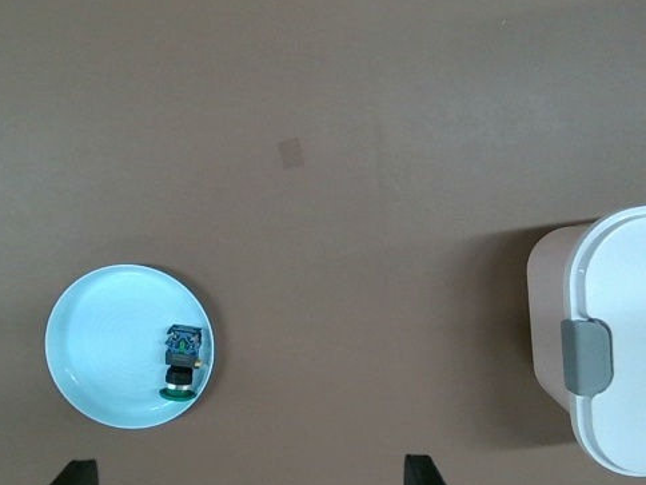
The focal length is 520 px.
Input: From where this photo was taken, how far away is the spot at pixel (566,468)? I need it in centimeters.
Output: approximately 61.6 centimeters
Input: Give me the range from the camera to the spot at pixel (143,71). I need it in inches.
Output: approximately 21.5 inches
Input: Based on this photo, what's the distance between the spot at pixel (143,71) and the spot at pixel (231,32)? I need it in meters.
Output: approximately 0.102 meters
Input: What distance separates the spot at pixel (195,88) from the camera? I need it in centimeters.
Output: approximately 55.2 centimeters
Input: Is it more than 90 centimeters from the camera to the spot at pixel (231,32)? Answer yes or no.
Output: no
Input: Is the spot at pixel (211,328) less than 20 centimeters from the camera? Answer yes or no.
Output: no
